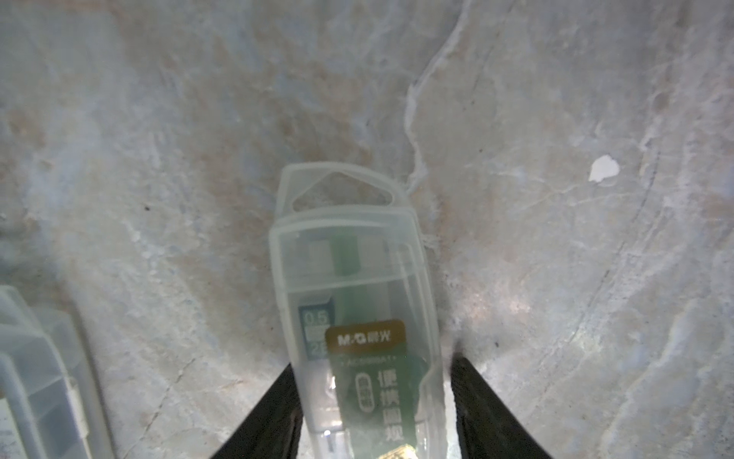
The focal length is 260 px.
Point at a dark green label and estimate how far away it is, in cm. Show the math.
Location: (368, 348)
Edge pixels: (336, 395), (410, 386)
Size in pixels = √((410 - 336)² + (395 - 386)²) = 75 px
Real size ≈ 2.0 cm
Distance from the camera = focal length × real size / size in pixels = 260 × 2.0 / 75 = 6.9 cm
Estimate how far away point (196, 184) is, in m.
0.08
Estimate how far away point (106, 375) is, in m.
0.10
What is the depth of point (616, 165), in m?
0.08
